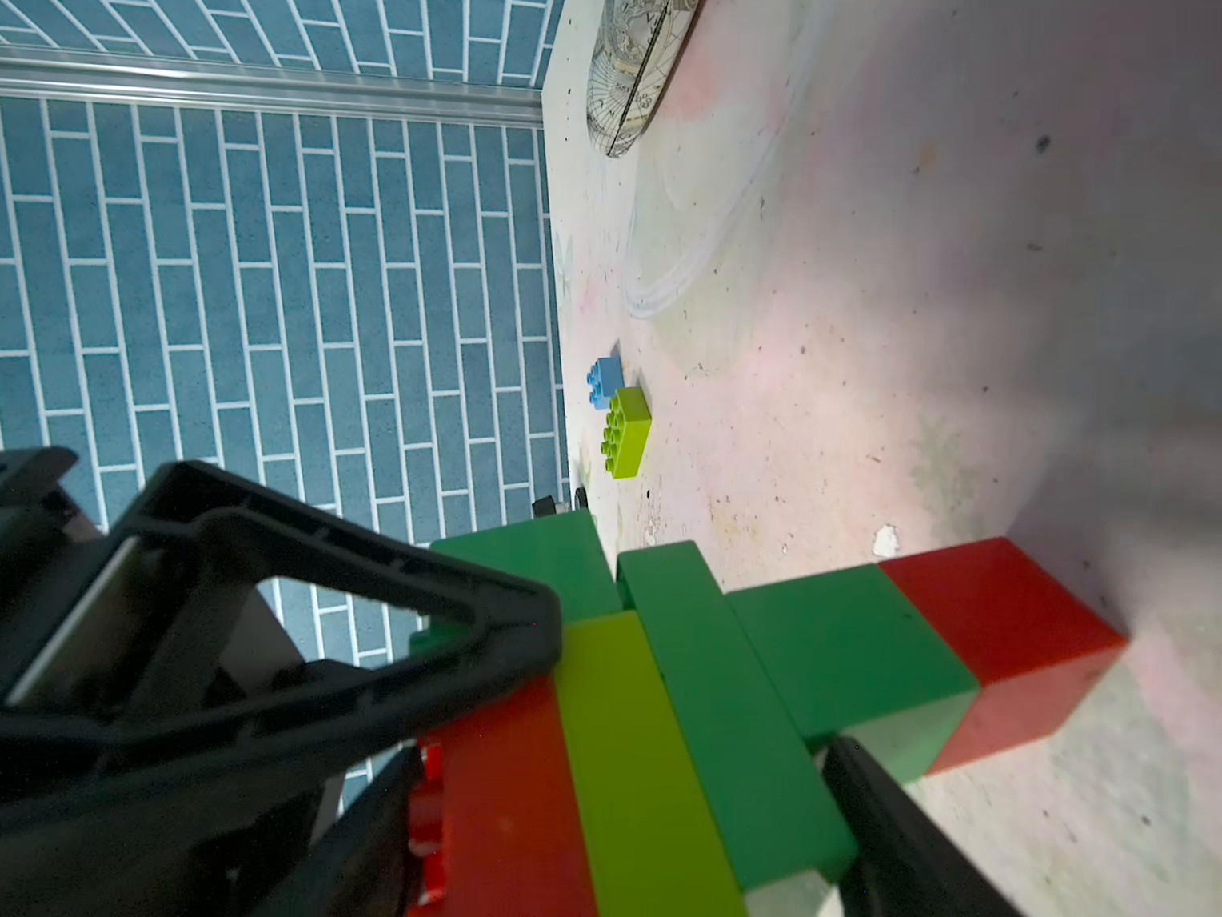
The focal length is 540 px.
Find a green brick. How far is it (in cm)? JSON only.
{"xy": [781, 825], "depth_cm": 7.6}
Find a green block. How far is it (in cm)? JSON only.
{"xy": [867, 674], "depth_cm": 9.9}
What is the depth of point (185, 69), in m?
0.625
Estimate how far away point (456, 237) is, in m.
0.735
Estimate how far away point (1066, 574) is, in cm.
12.1
